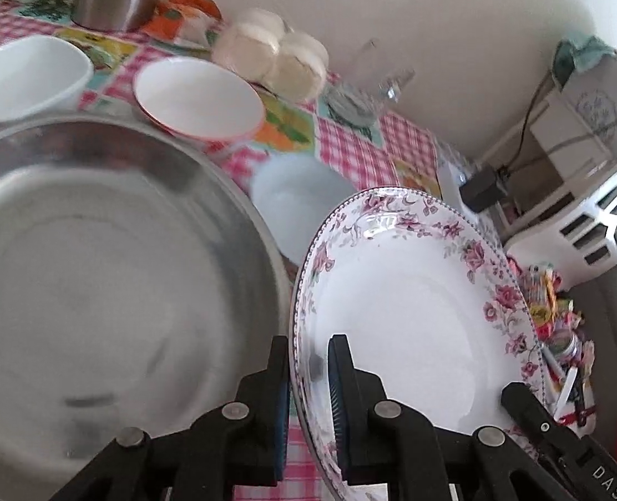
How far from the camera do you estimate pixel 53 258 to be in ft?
0.51

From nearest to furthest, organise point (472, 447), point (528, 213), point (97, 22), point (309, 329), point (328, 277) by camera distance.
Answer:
point (472, 447) < point (309, 329) < point (328, 277) < point (97, 22) < point (528, 213)

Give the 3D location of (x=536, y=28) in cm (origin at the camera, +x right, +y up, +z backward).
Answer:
(46.2, 45.2, -46.1)

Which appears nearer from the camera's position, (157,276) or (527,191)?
(157,276)

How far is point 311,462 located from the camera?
202mm

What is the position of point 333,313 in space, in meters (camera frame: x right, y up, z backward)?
(0.011, -0.027, -0.147)

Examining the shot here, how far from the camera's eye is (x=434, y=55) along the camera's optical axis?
0.54 m

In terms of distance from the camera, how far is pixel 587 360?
20.36 inches

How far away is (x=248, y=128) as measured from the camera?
10.03 inches

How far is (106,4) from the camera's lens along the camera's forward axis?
0.939ft

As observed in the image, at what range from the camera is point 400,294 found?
177 millimetres

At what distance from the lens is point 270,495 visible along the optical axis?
17.6cm

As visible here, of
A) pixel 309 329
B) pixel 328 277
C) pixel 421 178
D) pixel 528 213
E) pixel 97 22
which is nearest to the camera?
pixel 309 329

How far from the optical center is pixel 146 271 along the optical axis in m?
0.19

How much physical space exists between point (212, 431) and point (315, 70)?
40.4 centimetres

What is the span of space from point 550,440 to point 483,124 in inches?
28.25

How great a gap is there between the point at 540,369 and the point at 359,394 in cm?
16.8

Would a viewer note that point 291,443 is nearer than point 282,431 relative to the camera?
No

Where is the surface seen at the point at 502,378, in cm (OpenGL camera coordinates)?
(12.6, -8.1, -18.3)

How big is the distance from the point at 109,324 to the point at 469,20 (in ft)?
2.30

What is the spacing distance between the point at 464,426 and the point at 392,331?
7.5 centimetres

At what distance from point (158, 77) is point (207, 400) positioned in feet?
0.82

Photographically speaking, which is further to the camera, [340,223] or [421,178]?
[421,178]
